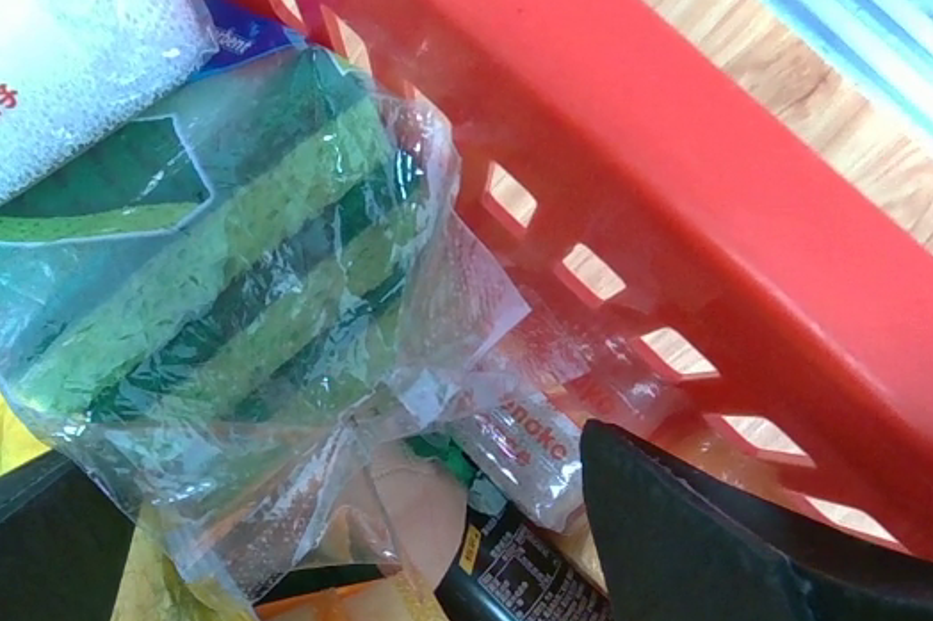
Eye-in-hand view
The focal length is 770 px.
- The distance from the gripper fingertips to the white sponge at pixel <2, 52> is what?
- Distance is 0.087 meters.
